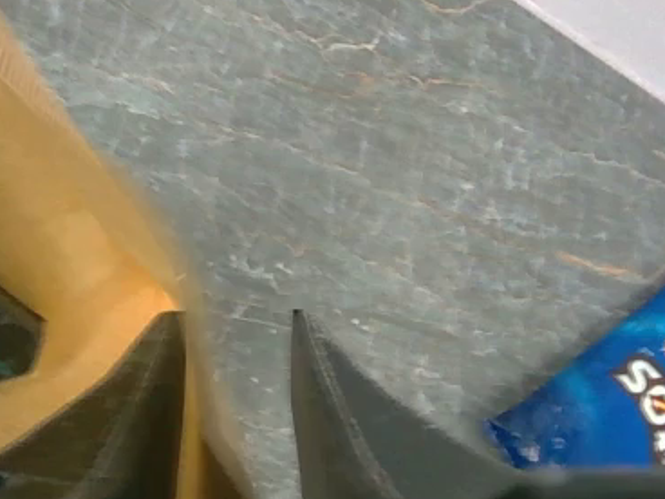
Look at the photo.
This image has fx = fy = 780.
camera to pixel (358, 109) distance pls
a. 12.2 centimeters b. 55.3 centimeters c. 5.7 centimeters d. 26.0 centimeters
b

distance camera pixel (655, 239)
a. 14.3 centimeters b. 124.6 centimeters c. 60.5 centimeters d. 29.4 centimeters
c

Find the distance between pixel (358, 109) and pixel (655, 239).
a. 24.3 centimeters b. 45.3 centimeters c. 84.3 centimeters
a

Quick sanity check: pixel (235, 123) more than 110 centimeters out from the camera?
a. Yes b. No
b

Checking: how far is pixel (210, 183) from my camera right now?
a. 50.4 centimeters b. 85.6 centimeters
a

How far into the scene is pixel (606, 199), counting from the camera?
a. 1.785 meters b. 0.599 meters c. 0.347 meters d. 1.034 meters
b

